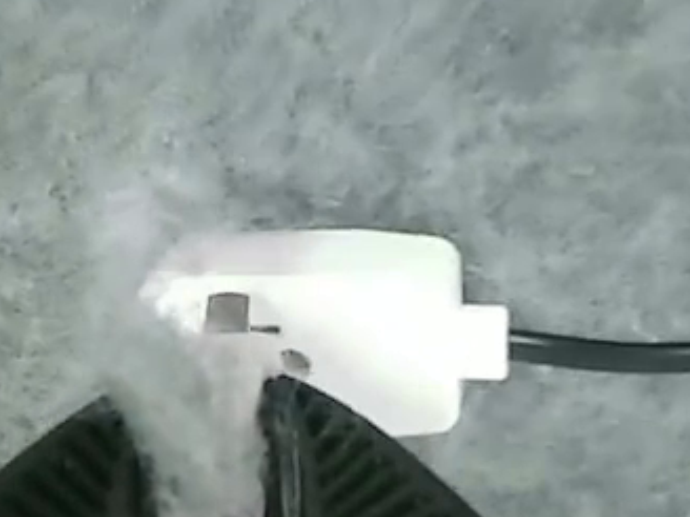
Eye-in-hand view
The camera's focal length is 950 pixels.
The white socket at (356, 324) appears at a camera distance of 147 mm.
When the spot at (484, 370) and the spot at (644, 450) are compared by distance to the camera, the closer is the spot at (484, 370).
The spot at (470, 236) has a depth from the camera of 161 mm.
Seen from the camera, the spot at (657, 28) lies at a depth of 144 mm.
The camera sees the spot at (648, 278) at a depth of 163 mm.
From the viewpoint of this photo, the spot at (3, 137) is 158 mm away.
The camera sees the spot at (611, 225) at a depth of 159 mm.
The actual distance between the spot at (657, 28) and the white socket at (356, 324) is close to 63 mm.
